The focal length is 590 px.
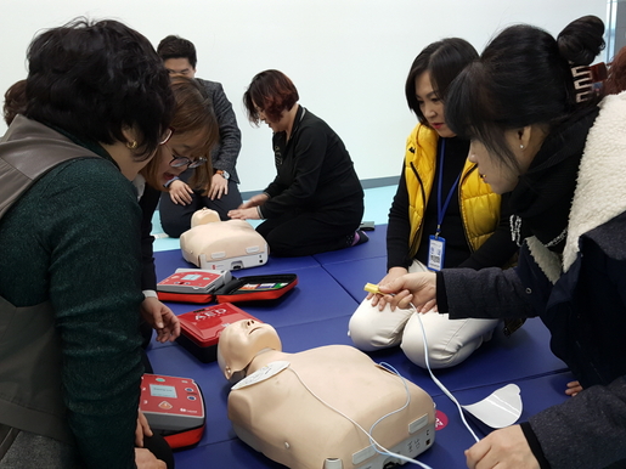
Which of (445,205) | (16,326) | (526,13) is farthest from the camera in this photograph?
(526,13)

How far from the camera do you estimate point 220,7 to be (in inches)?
197

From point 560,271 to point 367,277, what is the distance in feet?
5.53

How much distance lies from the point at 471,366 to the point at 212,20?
13.2 ft

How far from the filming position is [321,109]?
554 cm

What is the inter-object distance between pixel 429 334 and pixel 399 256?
1.71ft

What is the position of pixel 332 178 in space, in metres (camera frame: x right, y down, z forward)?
(0.11, -0.32, 3.40)

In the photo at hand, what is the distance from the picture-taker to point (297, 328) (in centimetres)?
230

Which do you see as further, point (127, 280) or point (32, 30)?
point (32, 30)

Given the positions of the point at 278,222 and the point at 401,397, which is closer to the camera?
the point at 401,397

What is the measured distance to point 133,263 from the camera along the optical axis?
3.20 ft

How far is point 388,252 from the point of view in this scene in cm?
241

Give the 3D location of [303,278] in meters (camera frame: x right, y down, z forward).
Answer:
(-0.05, 0.22, 2.91)

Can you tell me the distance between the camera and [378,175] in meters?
6.00

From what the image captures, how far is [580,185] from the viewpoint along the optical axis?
997 mm

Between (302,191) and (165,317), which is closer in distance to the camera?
(165,317)

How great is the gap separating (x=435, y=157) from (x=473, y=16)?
4.15 m

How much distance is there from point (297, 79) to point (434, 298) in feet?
13.7

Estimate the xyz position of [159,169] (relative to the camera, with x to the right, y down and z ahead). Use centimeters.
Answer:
(-39, -17, 153)

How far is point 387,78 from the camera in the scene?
566 centimetres

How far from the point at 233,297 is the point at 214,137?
1.01m

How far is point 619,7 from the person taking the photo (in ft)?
21.0

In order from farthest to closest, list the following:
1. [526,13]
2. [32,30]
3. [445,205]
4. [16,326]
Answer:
[526,13]
[32,30]
[445,205]
[16,326]
